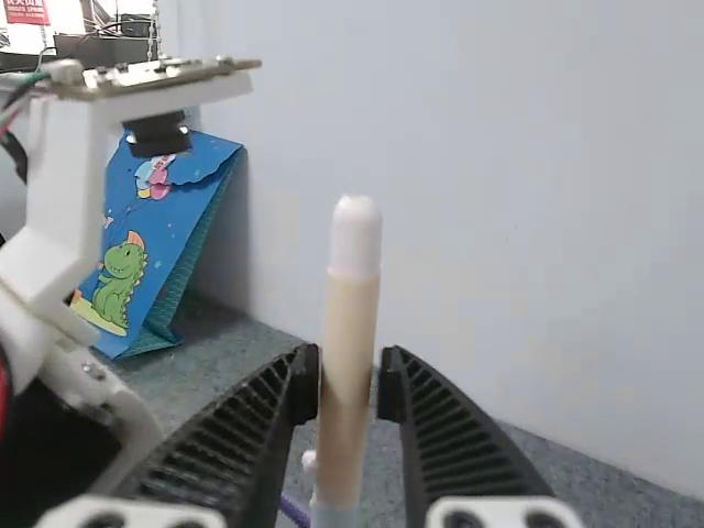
> Between the surface at (319, 315) and the surface at (571, 353), how far is it, in centimeters? Tell me briefly.
It's about 28.2 cm.
> which one closer to camera, the surface at (571, 353) or the surface at (153, 382)? Tell me briefly.
It looks like the surface at (571, 353) is nearer.
> Find the distance between the surface at (377, 145) and the camera. In centimeters, please. Tell me briefly.
About 49.4 cm from the camera.
